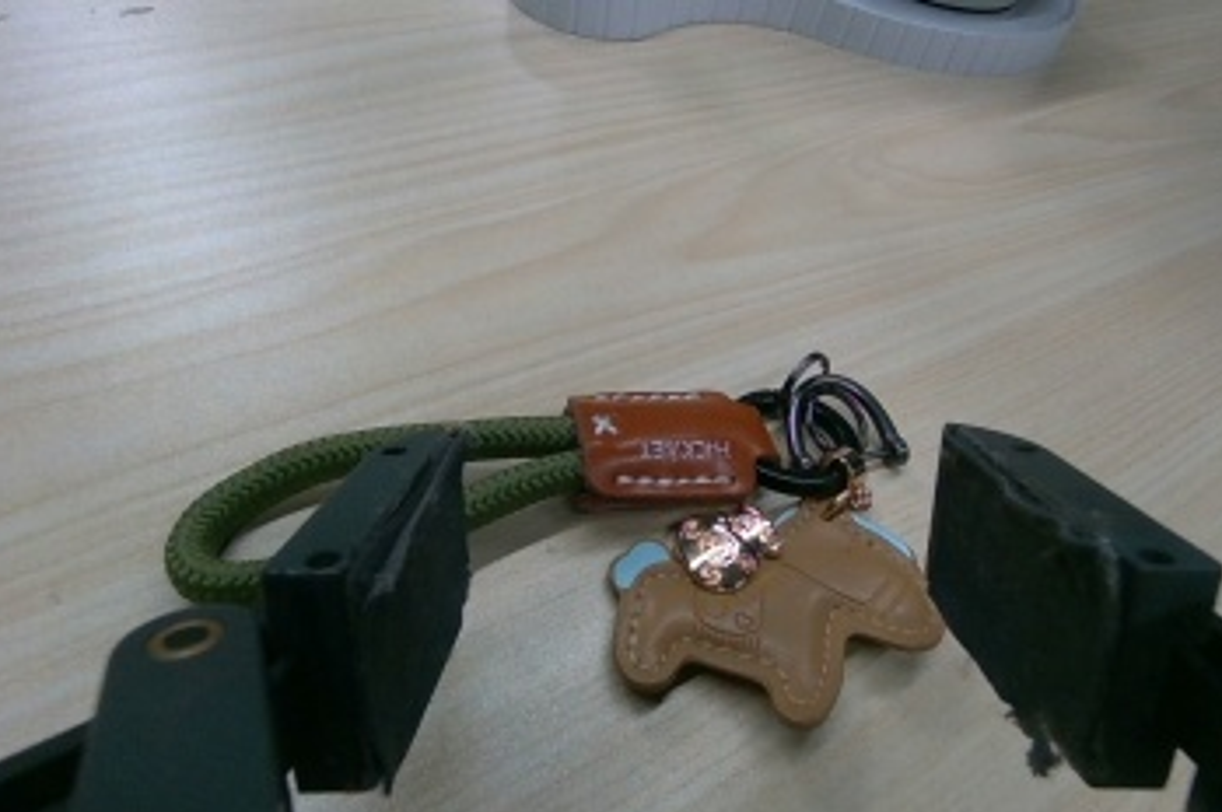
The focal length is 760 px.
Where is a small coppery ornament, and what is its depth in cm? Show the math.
Position in the image: (726, 540)
Opposite edges: (683, 559), (779, 542)
Span in pixels = sqrt((779 - 683)^2 + (559 - 542)^2) = 97 px
Actual span ≈ 1.8 cm
Depth = focal length * actual span / span in pixels = 760 * 1.8 / 97 = 14.1 cm
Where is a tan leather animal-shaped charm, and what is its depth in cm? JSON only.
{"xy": [775, 614], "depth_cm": 12.7}
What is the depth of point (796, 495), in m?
0.14
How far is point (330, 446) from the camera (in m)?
0.13
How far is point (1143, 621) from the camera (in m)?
0.07
